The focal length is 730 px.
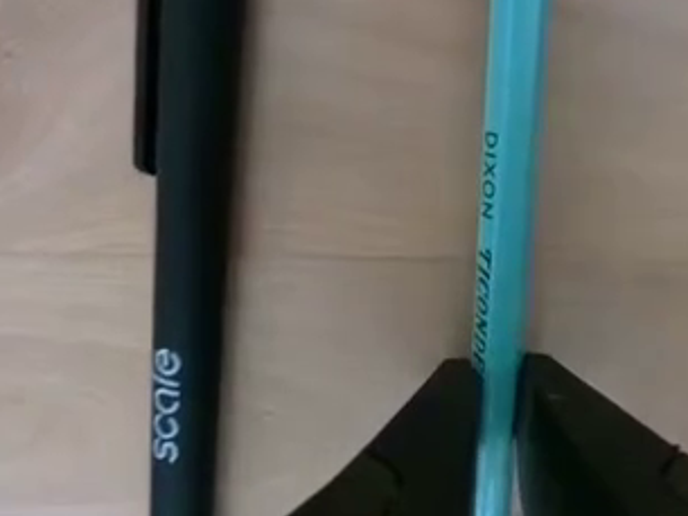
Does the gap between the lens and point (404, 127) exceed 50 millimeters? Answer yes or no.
yes
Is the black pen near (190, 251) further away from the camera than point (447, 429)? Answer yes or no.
yes
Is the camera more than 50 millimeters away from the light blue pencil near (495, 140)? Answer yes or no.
yes
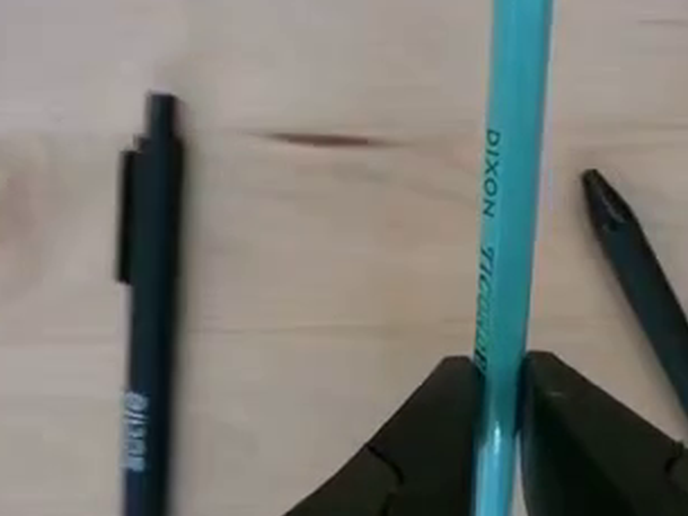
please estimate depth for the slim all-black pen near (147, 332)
169 millimeters
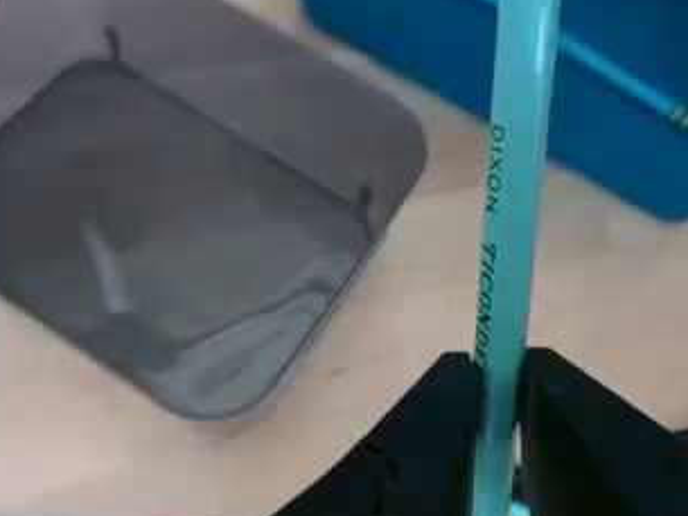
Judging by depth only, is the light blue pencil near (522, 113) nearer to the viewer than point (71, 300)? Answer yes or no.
yes
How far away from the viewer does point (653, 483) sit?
62 millimeters
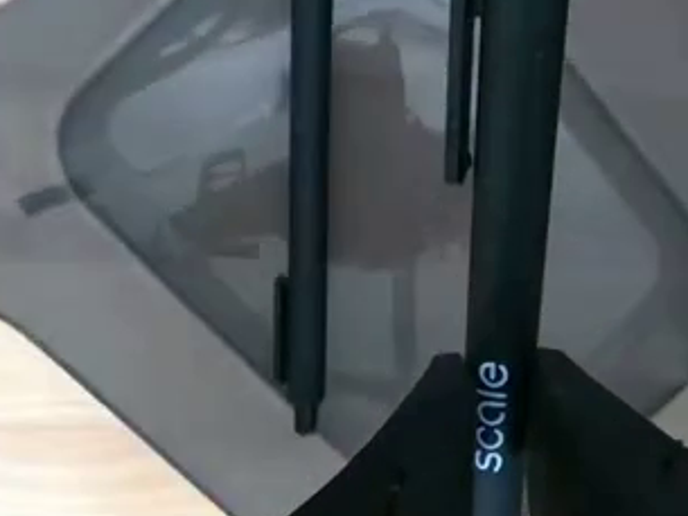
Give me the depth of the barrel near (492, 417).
96 millimeters
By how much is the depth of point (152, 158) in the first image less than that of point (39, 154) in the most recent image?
87 millimeters
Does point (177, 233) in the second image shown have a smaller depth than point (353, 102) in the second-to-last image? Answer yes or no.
yes
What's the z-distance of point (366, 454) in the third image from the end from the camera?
73 millimeters
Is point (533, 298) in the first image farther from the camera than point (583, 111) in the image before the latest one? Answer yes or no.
no
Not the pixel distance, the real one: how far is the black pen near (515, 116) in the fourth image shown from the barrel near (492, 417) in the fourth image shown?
40 millimeters
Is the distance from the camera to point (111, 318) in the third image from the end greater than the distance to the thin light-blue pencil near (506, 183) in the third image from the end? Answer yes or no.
yes
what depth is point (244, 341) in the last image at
205 millimeters
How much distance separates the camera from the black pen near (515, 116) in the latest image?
85 millimeters
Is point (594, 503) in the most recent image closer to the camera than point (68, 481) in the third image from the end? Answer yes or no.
yes
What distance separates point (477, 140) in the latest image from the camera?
90 millimeters
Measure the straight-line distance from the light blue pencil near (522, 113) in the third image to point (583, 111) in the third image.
255 millimeters
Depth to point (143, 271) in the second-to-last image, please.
333 millimeters
